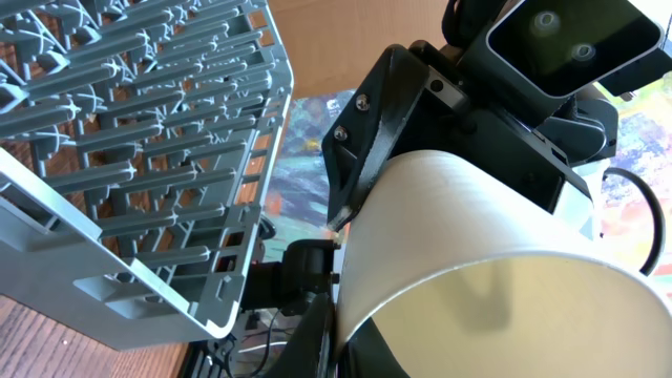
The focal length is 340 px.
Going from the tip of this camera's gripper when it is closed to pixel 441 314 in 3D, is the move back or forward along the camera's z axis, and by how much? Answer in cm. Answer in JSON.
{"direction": "forward", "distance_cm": 3.1}

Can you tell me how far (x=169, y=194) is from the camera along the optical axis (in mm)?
397

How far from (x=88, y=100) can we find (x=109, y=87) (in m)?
0.04

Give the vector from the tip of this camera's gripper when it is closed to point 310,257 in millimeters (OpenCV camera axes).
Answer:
(-32, 49, 321)

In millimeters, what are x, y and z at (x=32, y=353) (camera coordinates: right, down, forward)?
(-217, 117, 241)

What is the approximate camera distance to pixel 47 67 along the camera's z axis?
0.902ft

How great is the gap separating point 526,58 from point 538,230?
9.5 cm

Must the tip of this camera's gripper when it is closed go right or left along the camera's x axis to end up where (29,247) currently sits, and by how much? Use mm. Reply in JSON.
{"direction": "left", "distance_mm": 179}

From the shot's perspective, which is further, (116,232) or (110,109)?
(110,109)

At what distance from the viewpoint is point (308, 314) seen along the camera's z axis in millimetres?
79

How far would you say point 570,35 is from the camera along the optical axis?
4.85 inches

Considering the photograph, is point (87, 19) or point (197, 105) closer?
point (87, 19)

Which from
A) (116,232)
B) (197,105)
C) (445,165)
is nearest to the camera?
(445,165)

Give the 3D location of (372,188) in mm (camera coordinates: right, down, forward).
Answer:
(13, -1, 126)

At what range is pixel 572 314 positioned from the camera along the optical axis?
4.08 inches

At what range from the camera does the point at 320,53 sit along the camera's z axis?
78.3 cm

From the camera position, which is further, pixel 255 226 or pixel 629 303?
pixel 255 226

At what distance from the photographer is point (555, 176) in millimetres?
152

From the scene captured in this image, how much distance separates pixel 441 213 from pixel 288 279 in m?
0.34

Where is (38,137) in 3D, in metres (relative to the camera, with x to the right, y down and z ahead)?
(-0.228, -0.040, 0.257)

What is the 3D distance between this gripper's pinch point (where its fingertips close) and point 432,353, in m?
0.05

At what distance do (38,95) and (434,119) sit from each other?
11.81 inches

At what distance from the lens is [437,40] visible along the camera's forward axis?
0.76 meters

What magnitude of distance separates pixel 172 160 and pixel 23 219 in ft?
0.71

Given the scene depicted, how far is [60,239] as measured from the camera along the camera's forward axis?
195 millimetres

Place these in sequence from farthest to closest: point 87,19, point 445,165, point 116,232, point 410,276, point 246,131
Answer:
point 246,131 → point 87,19 → point 116,232 → point 445,165 → point 410,276

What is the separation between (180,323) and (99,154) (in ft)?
0.57
